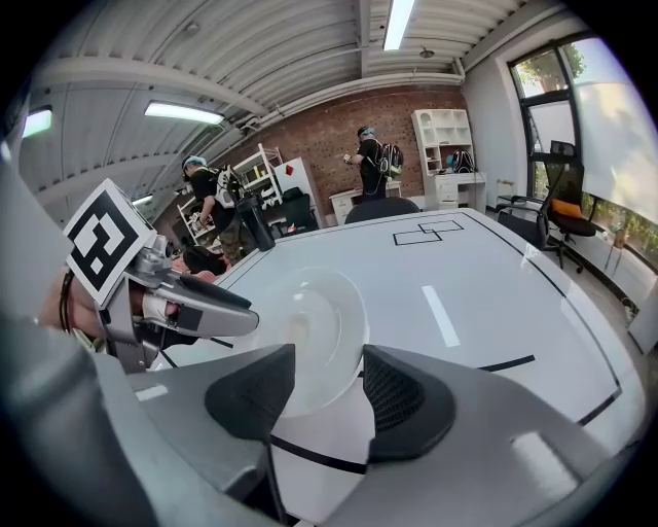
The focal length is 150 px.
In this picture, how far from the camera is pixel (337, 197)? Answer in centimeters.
approx. 250.5 cm
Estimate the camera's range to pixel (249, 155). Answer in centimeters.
approx. 273.0 cm
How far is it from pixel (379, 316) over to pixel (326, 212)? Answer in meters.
approx. 3.270 m
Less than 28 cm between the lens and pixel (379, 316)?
yes
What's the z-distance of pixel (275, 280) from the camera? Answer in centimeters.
approx. 32.6 cm
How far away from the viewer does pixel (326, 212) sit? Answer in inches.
approx. 125.9 in
